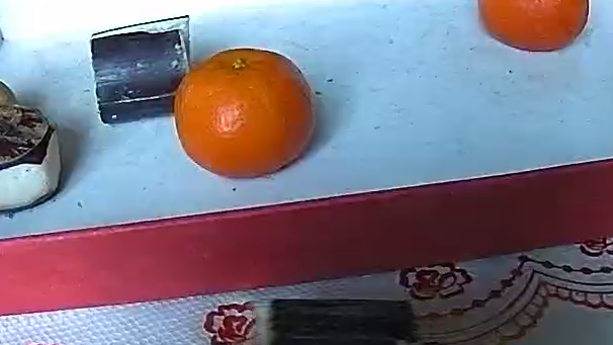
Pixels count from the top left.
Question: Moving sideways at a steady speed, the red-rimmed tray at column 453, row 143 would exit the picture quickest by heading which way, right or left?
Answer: right

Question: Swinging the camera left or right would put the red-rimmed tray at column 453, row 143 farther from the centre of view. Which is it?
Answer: left

